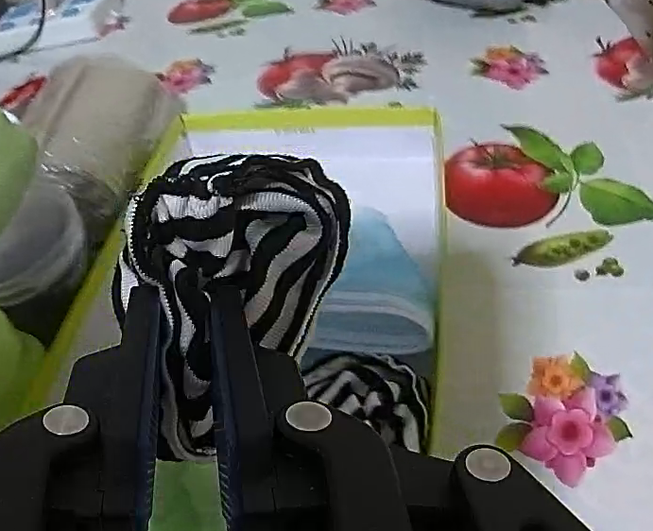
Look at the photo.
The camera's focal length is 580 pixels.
- how much deeper in the frame is the spot at column 602, row 215 than the spot at column 19, row 297
- The offset in depth of the spot at column 602, row 215 relative to the spot at column 19, row 297 is 6 centimeters.
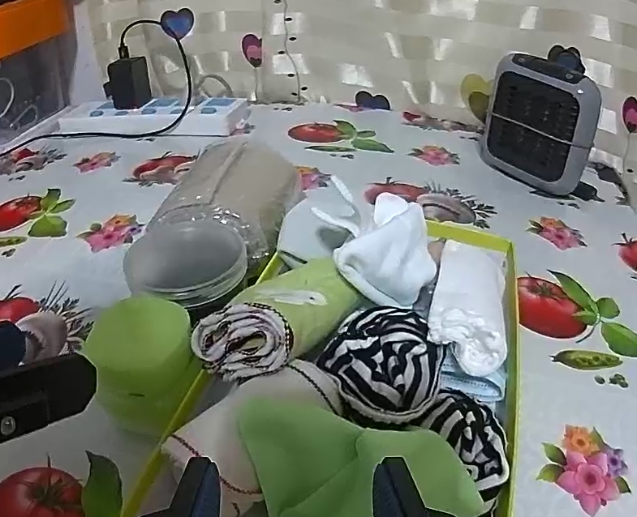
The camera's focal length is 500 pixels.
- how much deeper in the frame is the spot at column 158, row 243 than the spot at column 373, row 412
- The offset in depth of the spot at column 158, row 243 relative to the spot at column 373, row 412 is 8 centimeters.
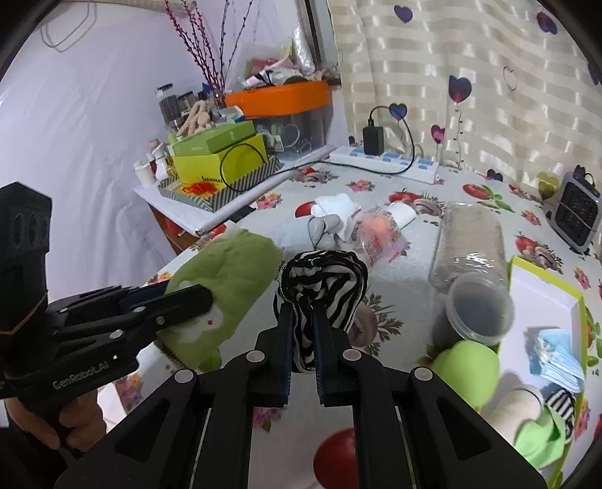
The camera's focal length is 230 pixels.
- how much deeper in the frame is the spot at column 183, row 87 than the spot at column 260, row 389
- The offset in depth of the spot at column 183, row 87 relative to the spot at column 260, row 389 is 69 centimeters.
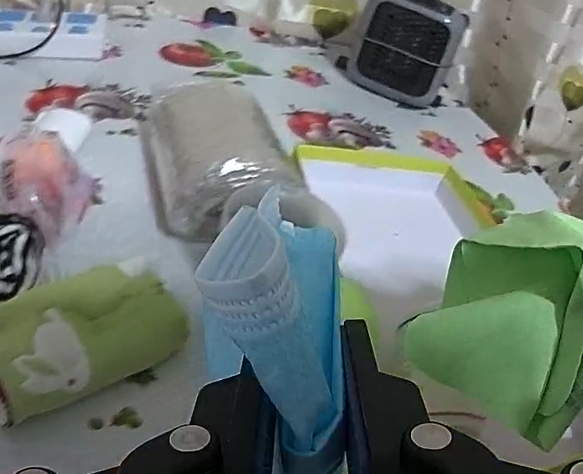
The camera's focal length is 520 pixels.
- how much deeper in the frame is the spot at column 398, row 75 than the spot at column 145, row 85
- The offset in depth of the spot at column 398, row 75 relative to the spot at column 145, row 85 is 11 centimeters.
